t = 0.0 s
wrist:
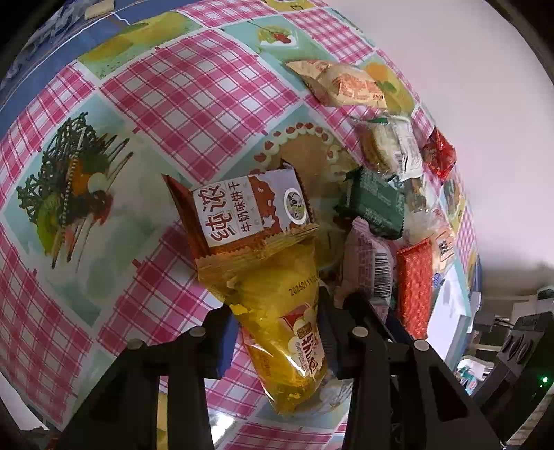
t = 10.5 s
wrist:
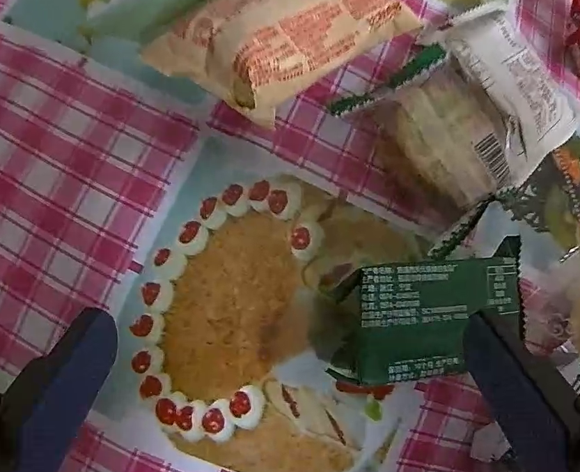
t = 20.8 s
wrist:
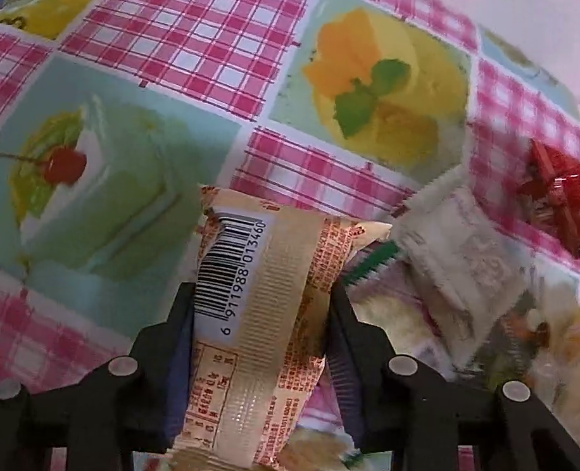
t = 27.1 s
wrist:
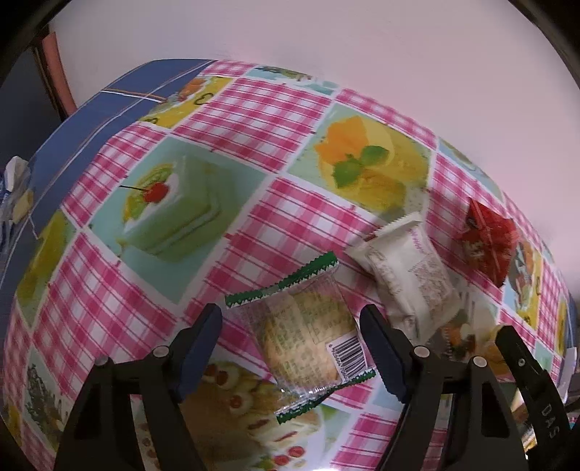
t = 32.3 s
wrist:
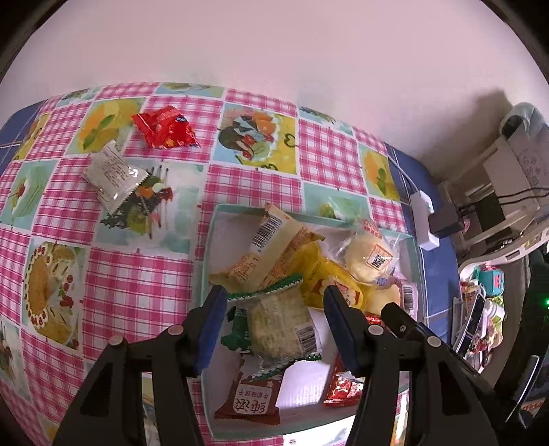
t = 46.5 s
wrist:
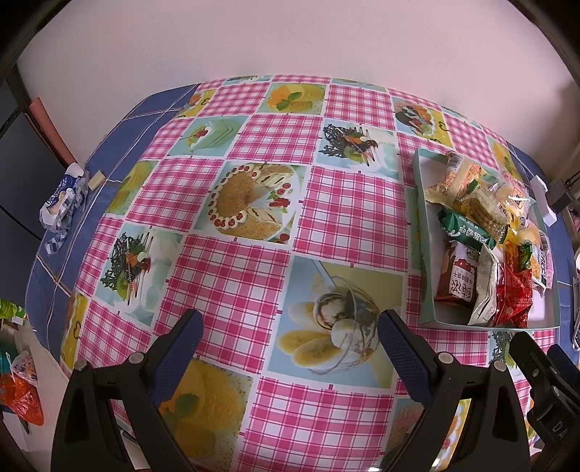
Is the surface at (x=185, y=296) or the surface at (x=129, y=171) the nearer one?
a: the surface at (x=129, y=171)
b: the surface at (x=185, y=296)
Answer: b
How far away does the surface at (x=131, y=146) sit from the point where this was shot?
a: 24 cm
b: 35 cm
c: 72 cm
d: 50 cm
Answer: b
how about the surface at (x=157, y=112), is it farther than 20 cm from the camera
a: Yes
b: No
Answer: a
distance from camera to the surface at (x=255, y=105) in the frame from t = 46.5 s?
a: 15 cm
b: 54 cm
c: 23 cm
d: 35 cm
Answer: d
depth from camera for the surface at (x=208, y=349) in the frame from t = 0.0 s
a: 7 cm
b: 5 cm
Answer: a
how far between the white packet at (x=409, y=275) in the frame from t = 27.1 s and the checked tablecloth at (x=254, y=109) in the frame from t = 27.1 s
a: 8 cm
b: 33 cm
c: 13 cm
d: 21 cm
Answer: d
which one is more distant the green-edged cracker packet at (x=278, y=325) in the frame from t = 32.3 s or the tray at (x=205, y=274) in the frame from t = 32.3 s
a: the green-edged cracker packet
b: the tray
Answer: b
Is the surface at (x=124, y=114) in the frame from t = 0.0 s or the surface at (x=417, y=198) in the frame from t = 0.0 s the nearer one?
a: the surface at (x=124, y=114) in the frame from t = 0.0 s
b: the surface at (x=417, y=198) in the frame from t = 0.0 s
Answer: a
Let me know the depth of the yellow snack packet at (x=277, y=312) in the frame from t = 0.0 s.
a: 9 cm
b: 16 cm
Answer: a
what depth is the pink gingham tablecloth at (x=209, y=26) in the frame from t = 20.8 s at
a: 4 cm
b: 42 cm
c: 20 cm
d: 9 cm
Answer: c
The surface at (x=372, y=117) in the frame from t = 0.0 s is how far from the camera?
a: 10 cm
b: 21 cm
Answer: b
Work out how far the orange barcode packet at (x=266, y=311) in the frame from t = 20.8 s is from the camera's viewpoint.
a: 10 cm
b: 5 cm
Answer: a
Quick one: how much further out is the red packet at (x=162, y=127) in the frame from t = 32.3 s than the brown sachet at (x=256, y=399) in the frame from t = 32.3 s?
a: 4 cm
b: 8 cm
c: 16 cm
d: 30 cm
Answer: a
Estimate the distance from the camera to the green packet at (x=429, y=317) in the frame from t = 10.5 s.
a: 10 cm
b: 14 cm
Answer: b
